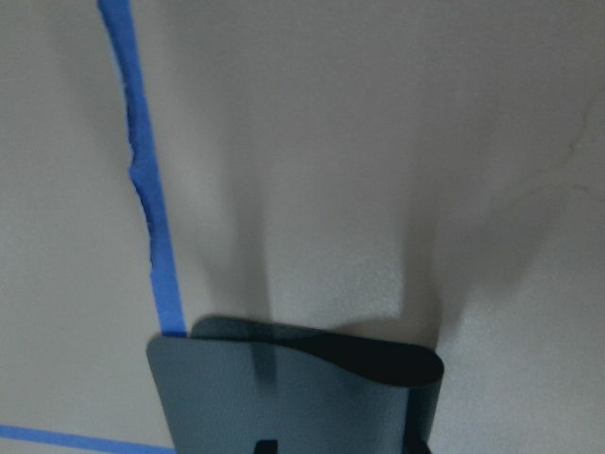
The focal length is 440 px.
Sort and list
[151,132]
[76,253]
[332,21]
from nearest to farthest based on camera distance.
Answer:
[332,21] → [151,132] → [76,253]

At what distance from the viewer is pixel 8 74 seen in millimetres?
127

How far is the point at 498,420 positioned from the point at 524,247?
7.7 centimetres

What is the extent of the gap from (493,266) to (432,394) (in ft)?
0.158

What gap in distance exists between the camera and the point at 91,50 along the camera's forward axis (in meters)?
0.120

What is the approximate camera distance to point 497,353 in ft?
0.494

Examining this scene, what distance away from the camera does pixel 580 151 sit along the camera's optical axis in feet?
0.378

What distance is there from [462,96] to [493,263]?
0.053 meters

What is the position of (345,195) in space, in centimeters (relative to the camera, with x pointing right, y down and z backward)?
(1.3, -0.9, -13.0)

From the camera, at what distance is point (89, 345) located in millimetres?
178

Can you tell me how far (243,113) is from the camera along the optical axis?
0.123 meters

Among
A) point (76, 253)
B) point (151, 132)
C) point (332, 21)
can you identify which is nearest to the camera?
point (332, 21)

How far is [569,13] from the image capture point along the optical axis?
101 mm

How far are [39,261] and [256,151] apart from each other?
3.77 inches

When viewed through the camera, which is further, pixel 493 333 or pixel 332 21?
pixel 493 333

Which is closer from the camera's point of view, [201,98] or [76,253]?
[201,98]

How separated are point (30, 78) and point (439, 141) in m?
0.118

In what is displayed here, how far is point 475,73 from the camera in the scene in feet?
0.359

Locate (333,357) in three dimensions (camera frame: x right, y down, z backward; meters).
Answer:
(0.011, 0.047, -0.155)

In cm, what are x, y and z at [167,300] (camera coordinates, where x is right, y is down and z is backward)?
(-4.9, 2.7, -16.0)

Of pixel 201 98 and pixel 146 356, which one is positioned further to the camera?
pixel 146 356

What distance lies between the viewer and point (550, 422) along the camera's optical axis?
16.3 cm
